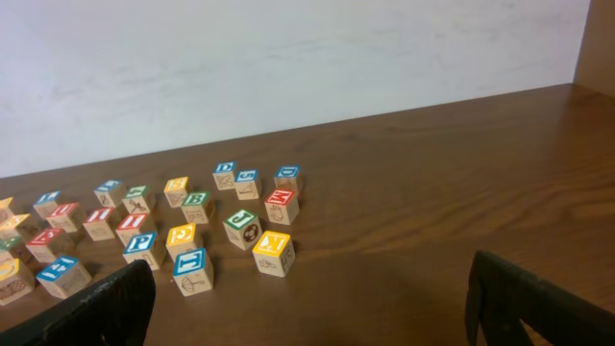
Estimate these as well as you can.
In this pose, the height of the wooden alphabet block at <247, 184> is 31 millimetres.
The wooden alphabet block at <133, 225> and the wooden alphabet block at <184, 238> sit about 84 millimetres from each other.
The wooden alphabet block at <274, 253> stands 30 millimetres high.
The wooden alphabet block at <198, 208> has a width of 41 millimetres.
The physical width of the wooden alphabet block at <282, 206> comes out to 40 millimetres.
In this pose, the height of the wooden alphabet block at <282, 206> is 30 millimetres.
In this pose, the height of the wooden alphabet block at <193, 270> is 30 millimetres.
